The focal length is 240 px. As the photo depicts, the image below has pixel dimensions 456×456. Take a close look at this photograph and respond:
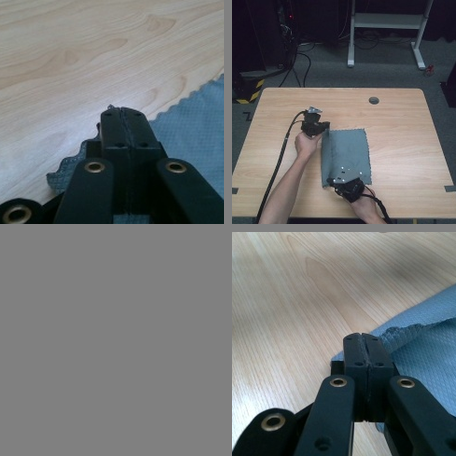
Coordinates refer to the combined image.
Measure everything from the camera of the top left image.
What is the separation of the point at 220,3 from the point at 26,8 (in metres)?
0.222

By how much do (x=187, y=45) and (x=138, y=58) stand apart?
5.9cm

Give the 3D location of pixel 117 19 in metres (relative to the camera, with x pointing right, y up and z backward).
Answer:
(0.005, 0.089, -0.236)

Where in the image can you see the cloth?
[222, 148]

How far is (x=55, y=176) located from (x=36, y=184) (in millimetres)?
13

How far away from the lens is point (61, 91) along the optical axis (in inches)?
7.02

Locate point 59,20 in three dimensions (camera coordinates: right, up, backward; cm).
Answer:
(-4.7, 8.2, -21.7)

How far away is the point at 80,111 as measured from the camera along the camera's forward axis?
173mm

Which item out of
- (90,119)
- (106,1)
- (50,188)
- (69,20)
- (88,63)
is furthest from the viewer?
(106,1)

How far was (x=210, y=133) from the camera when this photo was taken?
19.0cm

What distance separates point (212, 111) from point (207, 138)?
27 millimetres

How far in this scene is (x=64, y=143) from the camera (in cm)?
15.7

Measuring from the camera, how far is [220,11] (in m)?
0.286

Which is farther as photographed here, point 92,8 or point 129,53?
point 92,8

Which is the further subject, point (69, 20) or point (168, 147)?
point (69, 20)

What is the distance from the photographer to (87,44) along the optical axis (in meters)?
0.210

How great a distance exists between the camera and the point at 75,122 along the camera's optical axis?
167 mm

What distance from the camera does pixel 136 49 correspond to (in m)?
0.220
